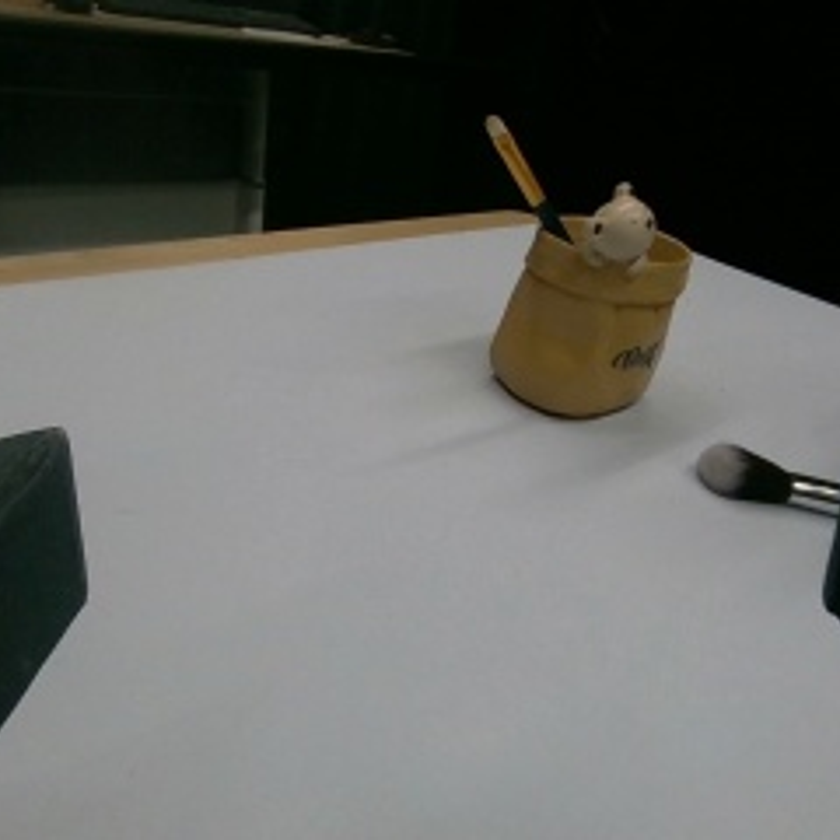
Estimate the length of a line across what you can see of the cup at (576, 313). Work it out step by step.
Real size: about 7.2 cm
Endpoints: (512, 292), (662, 342)
Apparent size = sqrt((662 - 512)^2 + (342 - 292)^2) = 158 px
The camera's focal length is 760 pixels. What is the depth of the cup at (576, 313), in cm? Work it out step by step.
Distance from the camera = focal length * real size / apparent size = 760 * 7.2 / 158 = 34.6 cm
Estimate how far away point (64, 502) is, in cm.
8.5
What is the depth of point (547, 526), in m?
0.285
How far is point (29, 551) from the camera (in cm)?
7.8
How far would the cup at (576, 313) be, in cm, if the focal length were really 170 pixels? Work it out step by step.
Distance from the camera = focal length * real size / apparent size = 170 * 7.2 / 158 = 7.7 cm
